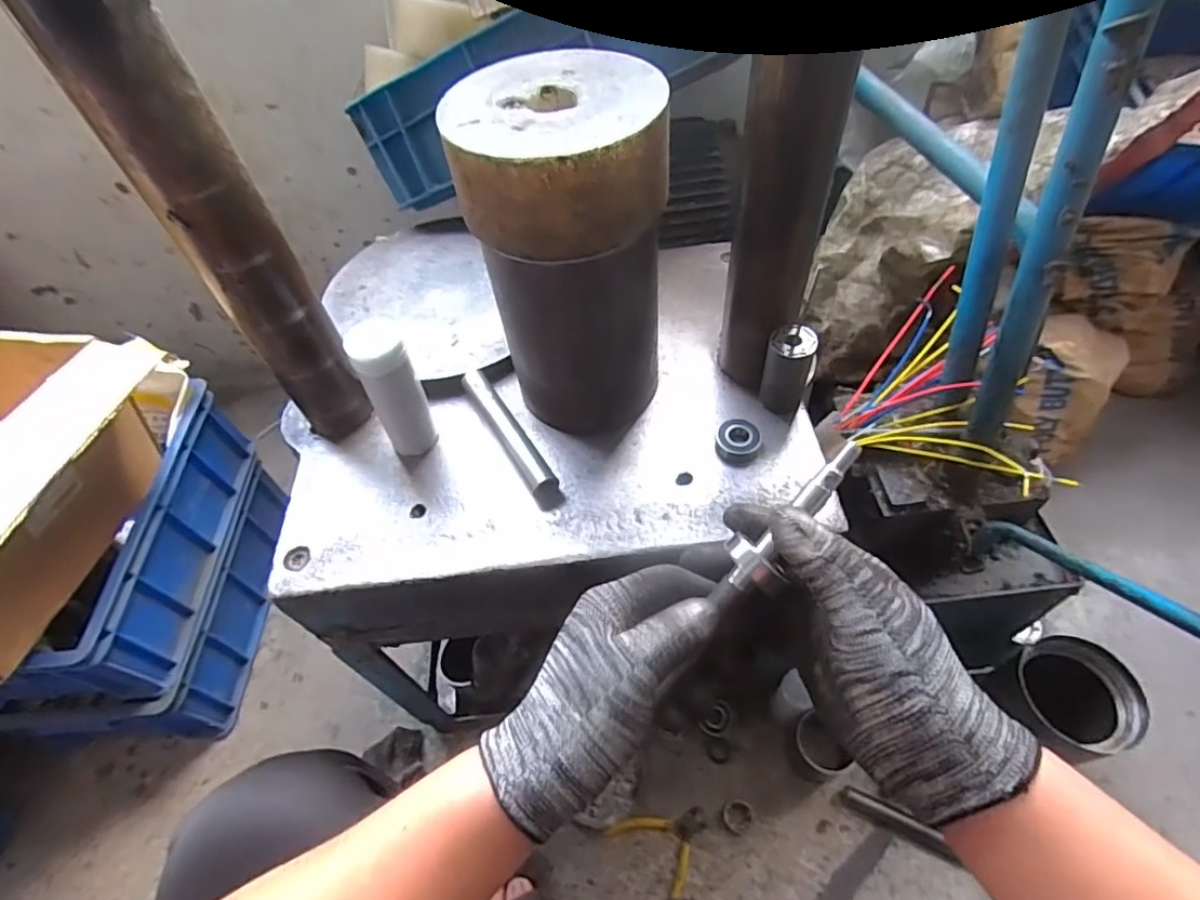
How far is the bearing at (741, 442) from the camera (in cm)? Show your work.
Edges: (714, 443), (762, 443)
Real span: about 4.1 cm
Span in the image = 762 - 714 = 48 px
Focal length: about 610 px
Depth = focal length * real span / span in the image = 610 * 4.1 / 48 = 52.1 cm
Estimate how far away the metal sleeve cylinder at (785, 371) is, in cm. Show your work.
Edges: (799, 323), (780, 416)
Real span: about 8.2 cm
Span in the image = sqrt((799 - 780)^2 + (416 - 323)^2) = 95 px
Depth = focal length * real span / span in the image = 610 * 8.2 / 95 = 52.7 cm
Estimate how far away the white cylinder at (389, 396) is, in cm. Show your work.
Edges: (362, 322), (423, 455)
Real span: about 12.3 cm
Span in the image = sqrt((423 - 362)^2 + (455 - 322)^2) = 146 px
Depth = focal length * real span / span in the image = 610 * 12.3 / 146 = 51.4 cm
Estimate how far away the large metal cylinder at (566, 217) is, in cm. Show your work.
Edges: (566, 48), (566, 433)
Real span: about 30.7 cm
Span in the image = 433 - 48 = 385 px
Depth = focal length * real span / span in the image = 610 * 30.7 / 385 = 48.6 cm
